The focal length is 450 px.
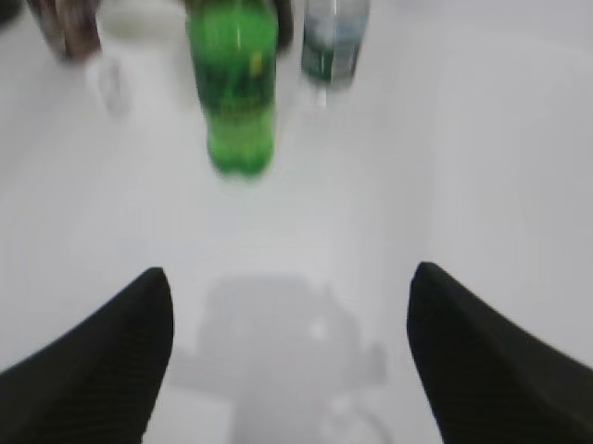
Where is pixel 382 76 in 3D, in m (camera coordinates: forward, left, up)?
(0.391, -0.071, 0.111)

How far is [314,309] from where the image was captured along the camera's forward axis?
286 millimetres

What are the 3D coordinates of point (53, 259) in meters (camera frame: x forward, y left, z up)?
(0.297, 0.159, -0.035)

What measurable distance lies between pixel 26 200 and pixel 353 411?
0.26 meters

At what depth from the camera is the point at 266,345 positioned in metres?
0.28

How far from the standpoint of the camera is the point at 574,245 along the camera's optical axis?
1.028 feet

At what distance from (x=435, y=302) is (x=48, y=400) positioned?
0.248 ft

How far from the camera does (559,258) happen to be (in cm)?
30.8

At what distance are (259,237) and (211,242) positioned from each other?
33 millimetres

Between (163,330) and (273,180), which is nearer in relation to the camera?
(163,330)

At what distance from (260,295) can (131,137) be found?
0.534ft

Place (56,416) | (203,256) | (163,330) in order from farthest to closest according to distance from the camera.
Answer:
(203,256) → (163,330) → (56,416)

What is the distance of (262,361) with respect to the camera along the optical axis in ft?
0.89

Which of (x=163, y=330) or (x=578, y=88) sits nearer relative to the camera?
(x=163, y=330)

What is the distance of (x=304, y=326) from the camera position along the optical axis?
280 millimetres

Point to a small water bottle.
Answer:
(335, 37)

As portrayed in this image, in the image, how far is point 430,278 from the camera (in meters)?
0.11

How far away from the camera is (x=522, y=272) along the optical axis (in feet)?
0.99
